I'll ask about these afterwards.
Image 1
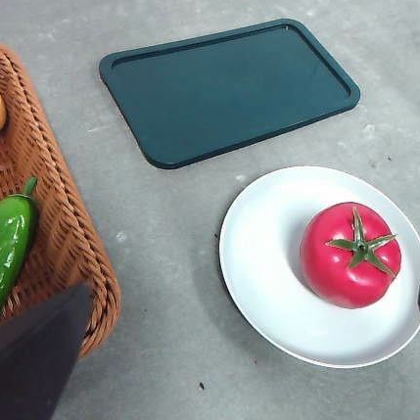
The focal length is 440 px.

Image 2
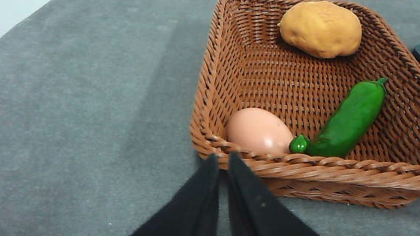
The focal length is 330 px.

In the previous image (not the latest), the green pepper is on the left.
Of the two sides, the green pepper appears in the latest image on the right.
